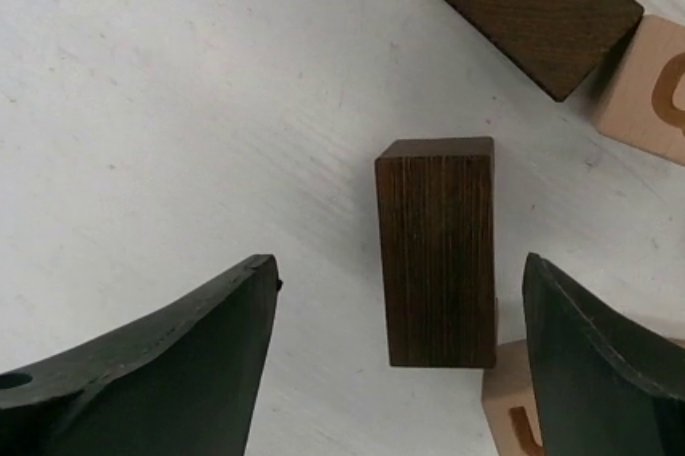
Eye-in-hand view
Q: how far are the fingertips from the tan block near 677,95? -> 0.078m
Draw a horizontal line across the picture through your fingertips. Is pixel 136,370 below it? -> yes
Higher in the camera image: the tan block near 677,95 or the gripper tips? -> the tan block near 677,95
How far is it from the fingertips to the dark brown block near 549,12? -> 0.074m
